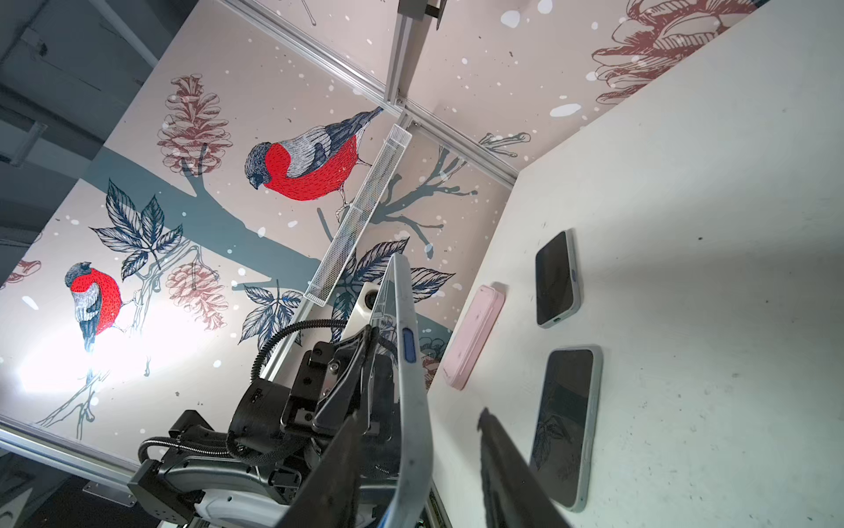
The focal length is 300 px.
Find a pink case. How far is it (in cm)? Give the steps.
Location: (476, 325)
Opposite edges: (448, 383), (493, 288)
Apparent span = √((493 − 448)² + (383 − 288)²) = 105 px
True span ≈ 20.0 cm
Depth = focal length × true span ÷ apparent span = 300 × 20.0 ÷ 105 = 57.1 cm
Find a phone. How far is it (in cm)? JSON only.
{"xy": [561, 453], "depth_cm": 31.3}
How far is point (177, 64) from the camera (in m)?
0.740
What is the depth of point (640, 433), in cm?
26.2
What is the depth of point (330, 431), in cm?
23.0
